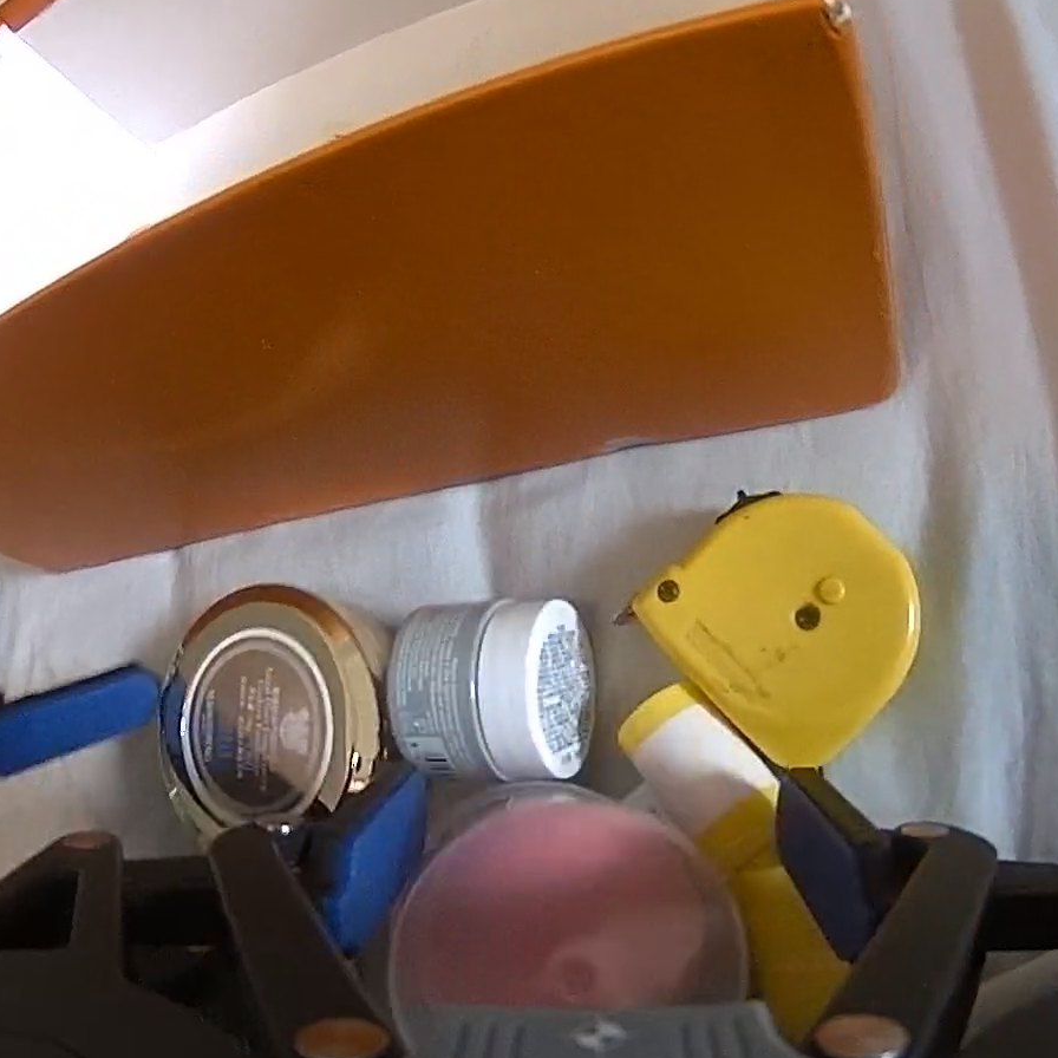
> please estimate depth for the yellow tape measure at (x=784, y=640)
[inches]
7 in
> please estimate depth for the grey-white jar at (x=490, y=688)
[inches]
7 in
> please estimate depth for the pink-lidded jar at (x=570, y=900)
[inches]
5 in
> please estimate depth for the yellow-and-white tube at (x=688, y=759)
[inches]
7 in
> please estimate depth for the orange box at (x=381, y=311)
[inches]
6 in
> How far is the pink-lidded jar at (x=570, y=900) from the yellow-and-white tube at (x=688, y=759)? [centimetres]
6 cm
